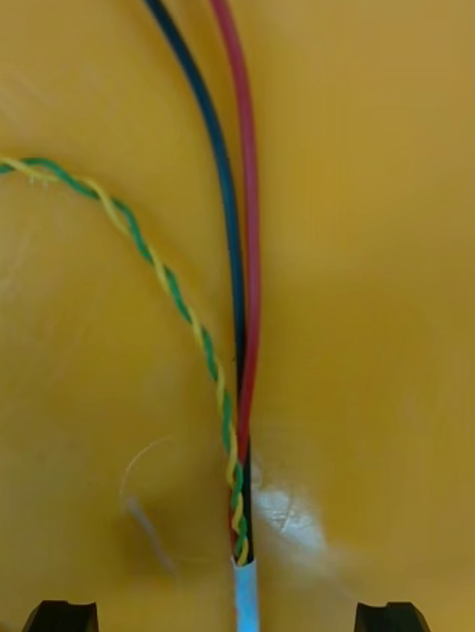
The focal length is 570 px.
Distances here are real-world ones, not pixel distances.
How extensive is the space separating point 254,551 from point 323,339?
4.8 cm

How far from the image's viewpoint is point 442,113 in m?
0.08

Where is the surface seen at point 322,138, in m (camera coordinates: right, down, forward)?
(0.012, -0.025, 0.082)

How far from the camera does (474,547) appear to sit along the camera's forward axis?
0.11 meters

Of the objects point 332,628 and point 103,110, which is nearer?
point 103,110

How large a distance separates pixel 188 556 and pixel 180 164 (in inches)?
3.01

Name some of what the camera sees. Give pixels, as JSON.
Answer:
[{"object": "cable", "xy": [254, 314]}]

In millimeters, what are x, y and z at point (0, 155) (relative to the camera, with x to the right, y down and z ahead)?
(-34, -23, 82)

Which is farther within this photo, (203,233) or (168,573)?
(168,573)

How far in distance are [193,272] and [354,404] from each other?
3.7 centimetres

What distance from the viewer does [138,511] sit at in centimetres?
10.8

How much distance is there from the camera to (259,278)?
0.09 metres

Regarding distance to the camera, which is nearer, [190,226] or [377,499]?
[190,226]

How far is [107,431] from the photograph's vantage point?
0.10 m

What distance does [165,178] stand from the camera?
84 millimetres

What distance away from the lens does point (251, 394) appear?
9.5 centimetres

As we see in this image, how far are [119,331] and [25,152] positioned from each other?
3.0 cm

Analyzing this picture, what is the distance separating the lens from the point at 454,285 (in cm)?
9.2
